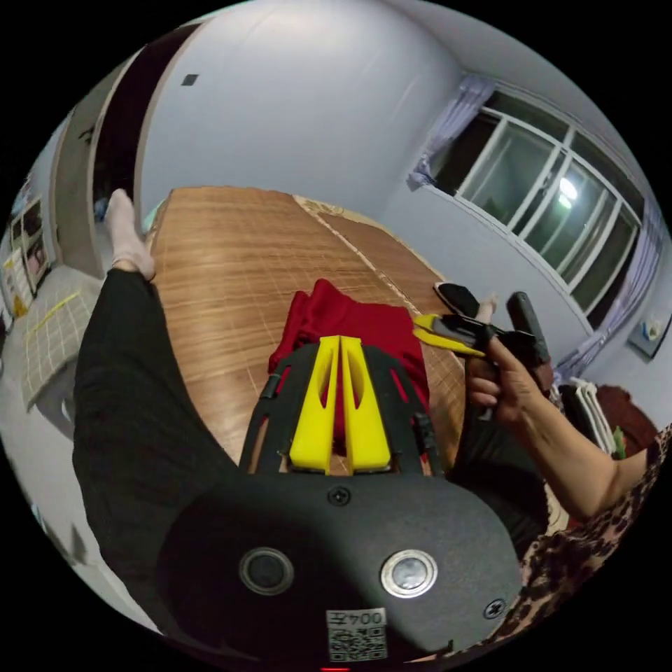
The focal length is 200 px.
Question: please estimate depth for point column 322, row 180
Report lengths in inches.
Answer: 69.8 inches from the camera.

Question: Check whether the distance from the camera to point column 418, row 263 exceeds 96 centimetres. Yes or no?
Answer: yes

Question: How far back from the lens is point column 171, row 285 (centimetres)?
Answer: Roughly 35.5 centimetres.

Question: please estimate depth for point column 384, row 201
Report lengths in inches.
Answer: Roughly 94.2 inches.

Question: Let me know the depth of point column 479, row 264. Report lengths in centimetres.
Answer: About 174.1 centimetres from the camera.

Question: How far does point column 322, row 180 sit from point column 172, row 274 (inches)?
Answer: The distance is about 85.4 inches.

